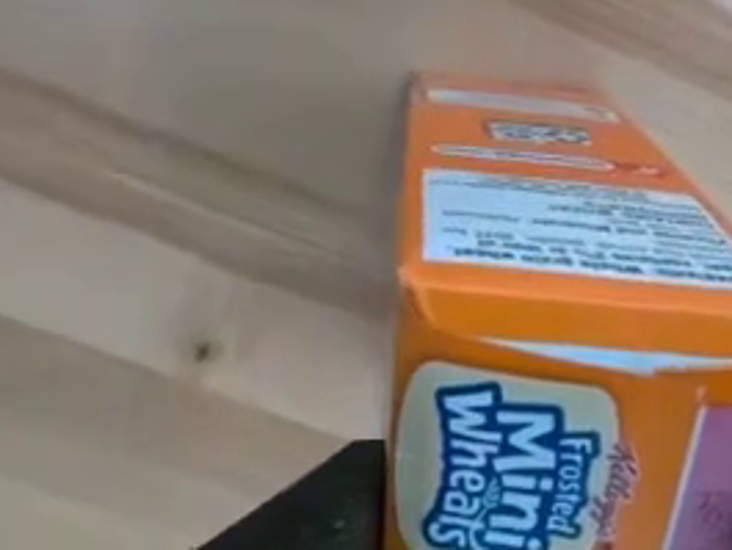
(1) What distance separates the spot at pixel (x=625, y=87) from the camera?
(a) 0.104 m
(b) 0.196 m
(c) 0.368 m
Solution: (b) 0.196 m
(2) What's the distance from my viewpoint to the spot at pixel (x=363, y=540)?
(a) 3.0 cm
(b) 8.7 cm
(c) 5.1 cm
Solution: (b) 8.7 cm
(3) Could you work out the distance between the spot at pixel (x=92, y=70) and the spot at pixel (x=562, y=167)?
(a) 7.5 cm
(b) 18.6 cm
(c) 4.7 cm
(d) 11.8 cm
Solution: (d) 11.8 cm
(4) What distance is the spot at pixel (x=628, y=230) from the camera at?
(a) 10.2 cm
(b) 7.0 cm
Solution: (a) 10.2 cm
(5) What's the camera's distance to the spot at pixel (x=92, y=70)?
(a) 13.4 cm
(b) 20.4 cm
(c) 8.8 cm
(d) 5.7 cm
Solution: (b) 20.4 cm
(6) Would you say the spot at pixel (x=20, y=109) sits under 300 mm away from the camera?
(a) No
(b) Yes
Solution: (b) Yes
